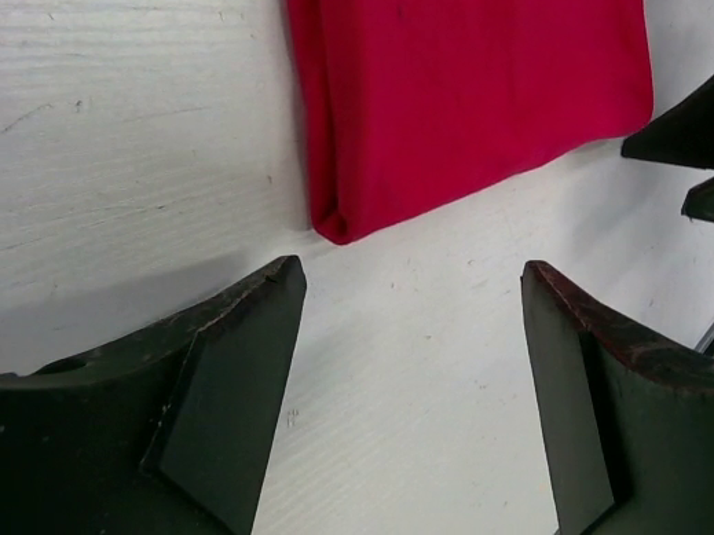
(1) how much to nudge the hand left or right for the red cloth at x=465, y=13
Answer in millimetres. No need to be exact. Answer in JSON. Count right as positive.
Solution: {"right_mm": 18}
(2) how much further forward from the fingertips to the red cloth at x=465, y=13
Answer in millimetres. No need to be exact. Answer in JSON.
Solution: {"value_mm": 96}
